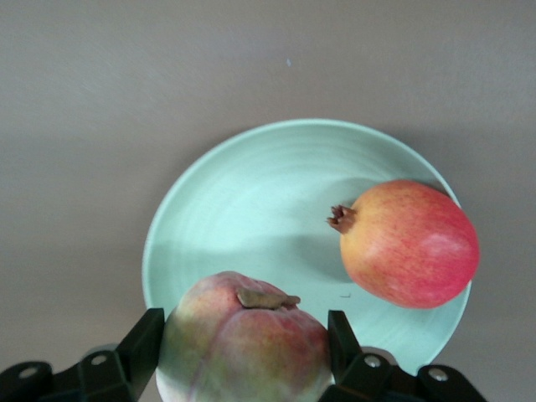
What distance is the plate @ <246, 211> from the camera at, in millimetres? around 225 millimetres
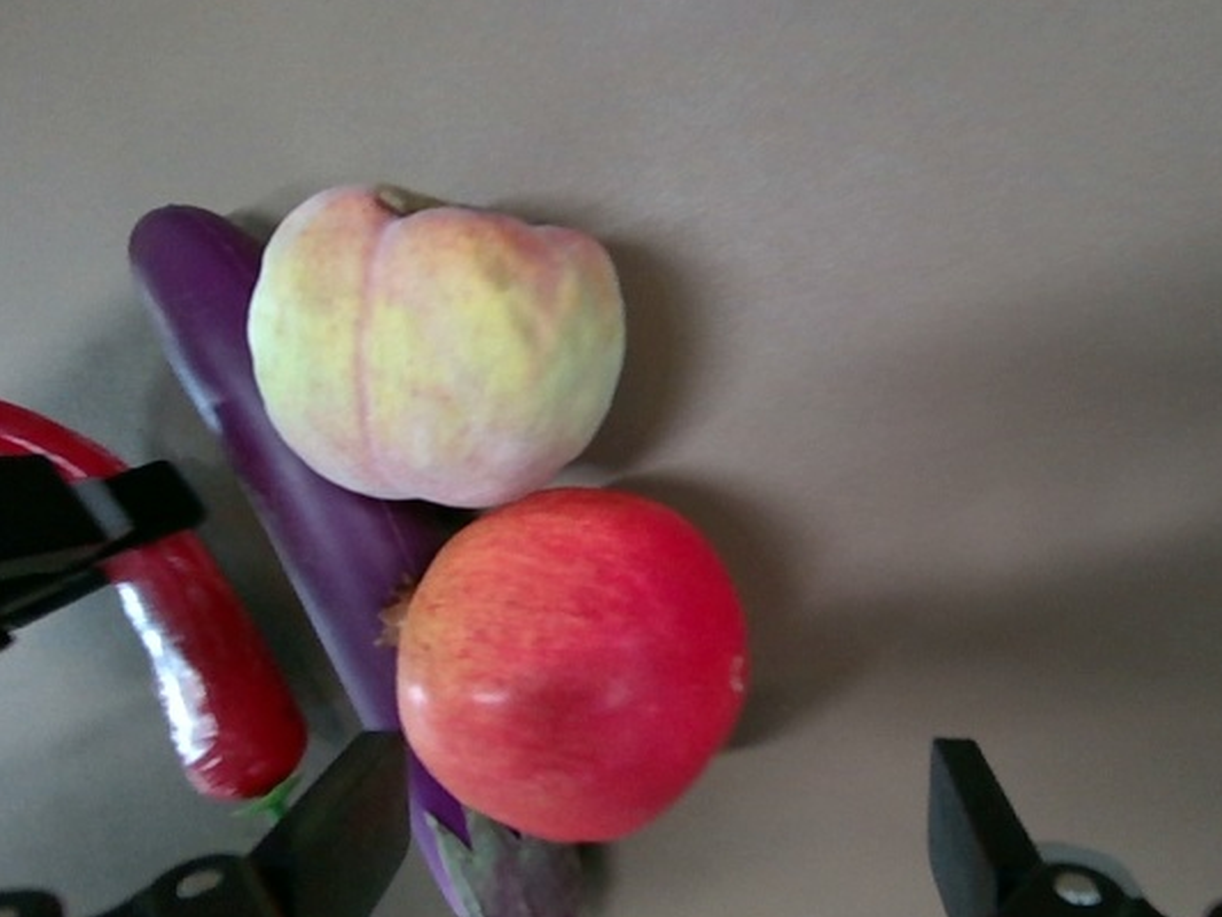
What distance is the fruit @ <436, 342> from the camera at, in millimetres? around 170 millimetres
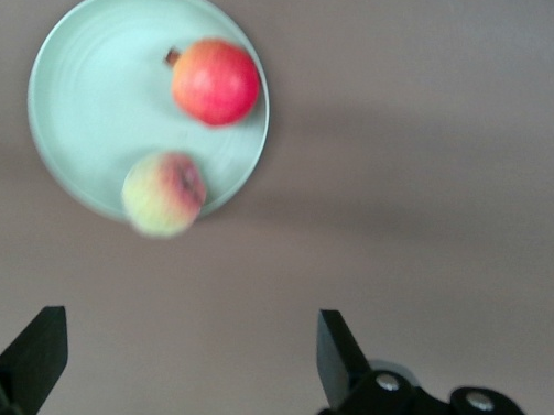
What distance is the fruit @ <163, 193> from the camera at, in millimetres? around 380 millimetres
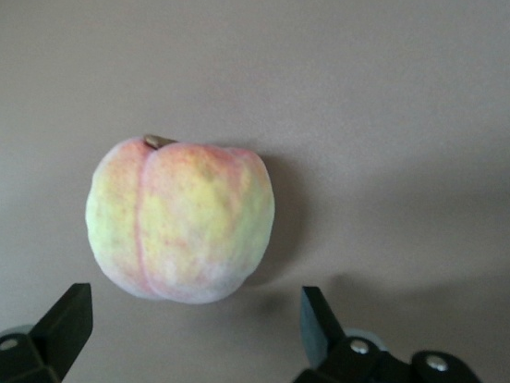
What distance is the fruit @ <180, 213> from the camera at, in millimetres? around 125 millimetres
